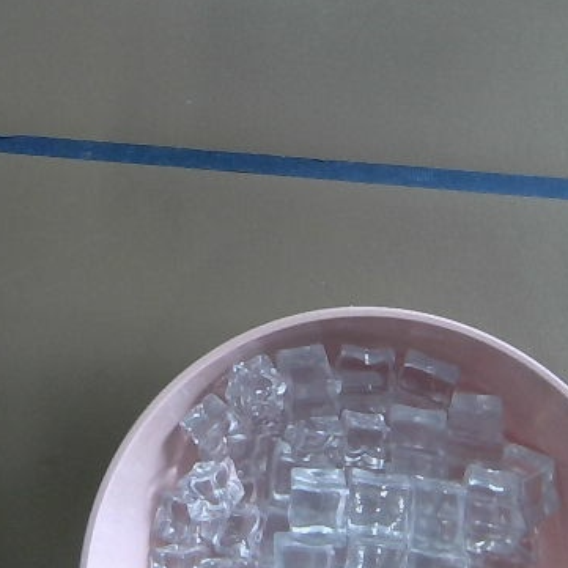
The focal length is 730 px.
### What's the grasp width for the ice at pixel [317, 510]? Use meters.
About 0.022 meters.

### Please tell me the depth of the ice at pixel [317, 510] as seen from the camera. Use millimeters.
The depth is 294 millimeters.

